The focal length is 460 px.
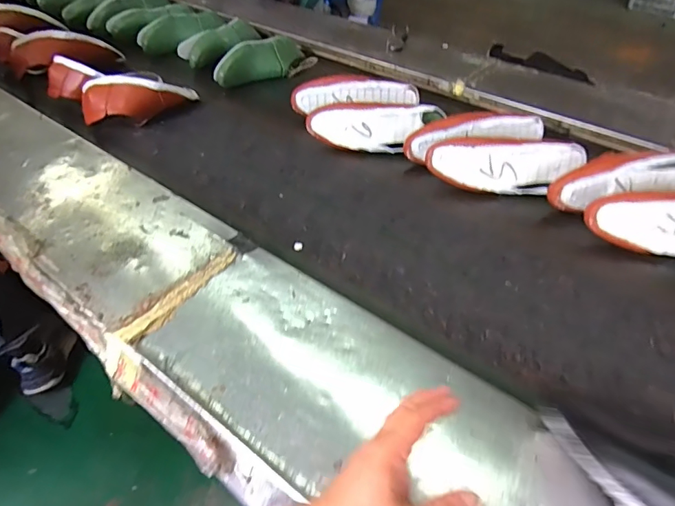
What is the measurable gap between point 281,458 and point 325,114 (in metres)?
0.679

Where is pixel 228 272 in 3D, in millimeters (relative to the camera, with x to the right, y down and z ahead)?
(-155, 28, 654)

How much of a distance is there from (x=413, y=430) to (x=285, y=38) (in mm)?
1207

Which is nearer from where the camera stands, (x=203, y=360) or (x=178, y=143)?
(x=203, y=360)

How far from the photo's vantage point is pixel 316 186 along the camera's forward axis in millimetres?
866

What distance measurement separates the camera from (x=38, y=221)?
2.426 ft

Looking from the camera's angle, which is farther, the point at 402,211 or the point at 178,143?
the point at 178,143

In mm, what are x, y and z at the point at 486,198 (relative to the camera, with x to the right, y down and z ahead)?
(276, -102, 860)

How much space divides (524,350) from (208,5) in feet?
5.126

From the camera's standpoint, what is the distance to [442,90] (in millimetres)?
1124

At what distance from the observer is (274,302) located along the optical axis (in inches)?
24.14

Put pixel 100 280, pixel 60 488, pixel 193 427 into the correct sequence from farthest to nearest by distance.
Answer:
pixel 60 488 → pixel 100 280 → pixel 193 427

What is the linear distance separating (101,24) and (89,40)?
1.000 feet

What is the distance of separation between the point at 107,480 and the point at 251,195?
771 millimetres

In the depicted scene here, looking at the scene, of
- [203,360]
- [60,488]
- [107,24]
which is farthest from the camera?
[107,24]

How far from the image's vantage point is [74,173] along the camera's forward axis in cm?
82.7

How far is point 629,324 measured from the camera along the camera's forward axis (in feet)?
2.075

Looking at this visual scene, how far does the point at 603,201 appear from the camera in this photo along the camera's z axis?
72.8 centimetres

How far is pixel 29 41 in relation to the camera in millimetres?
1072

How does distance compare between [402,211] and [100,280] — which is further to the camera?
[402,211]

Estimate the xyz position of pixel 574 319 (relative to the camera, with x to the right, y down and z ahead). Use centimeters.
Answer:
(32.8, 9.2, 64.0)

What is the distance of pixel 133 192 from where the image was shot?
0.786 m

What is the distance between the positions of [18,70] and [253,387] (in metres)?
1.124
